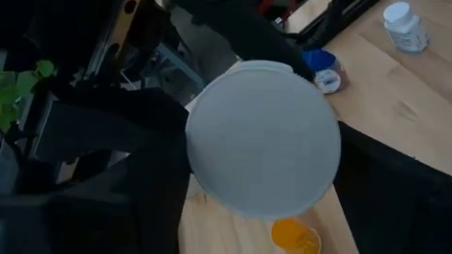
fingertips—the orange bottle distance?
Answer: 13.8 in
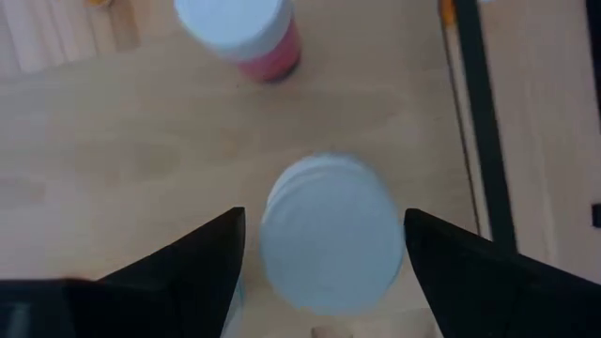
fingertips—the white cap at (x=240, y=26) distance?
Answer: 3.0 in
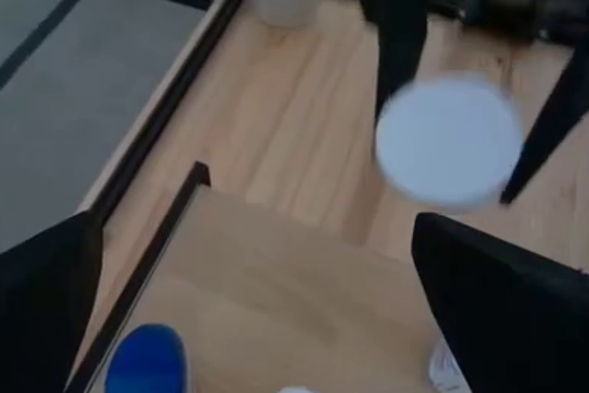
fingertips—the white cap at (x=451, y=131) distance?
Answer: 3.6 in
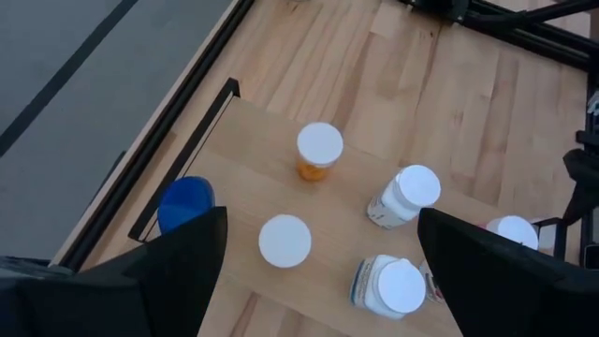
fingertips—the white-labelled bottle at (x=410, y=193) distance?
Answer: 7.4 in
